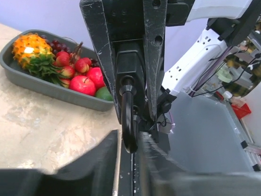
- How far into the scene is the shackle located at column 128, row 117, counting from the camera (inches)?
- The shackle located at column 128, row 117 sits about 5.0in away.
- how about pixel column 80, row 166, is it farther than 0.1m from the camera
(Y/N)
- N
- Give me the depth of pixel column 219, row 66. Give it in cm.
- It's about 79.1cm away.
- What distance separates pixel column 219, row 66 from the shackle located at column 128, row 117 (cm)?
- Roughly 78.4cm.
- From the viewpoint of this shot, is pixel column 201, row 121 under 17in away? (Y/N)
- N
